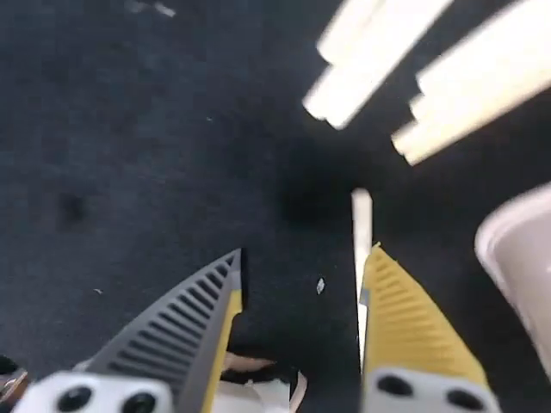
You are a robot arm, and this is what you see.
- what depth is the loose chopstick at x=361, y=225 at
- The loose chopstick at x=361, y=225 has a depth from the camera of 144 mm.
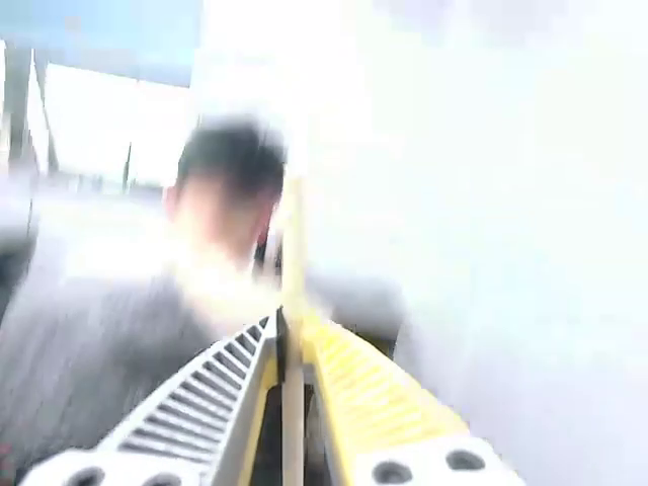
- what depth is the spot at x=593, y=250 at
- The spot at x=593, y=250 has a depth from the camera of 1010 mm.
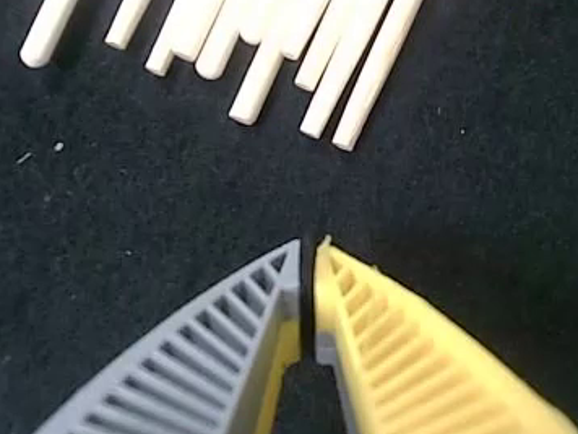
- what depth is the spot at x=234, y=416 at
- The spot at x=234, y=416 has a depth from the camera of 96 mm.
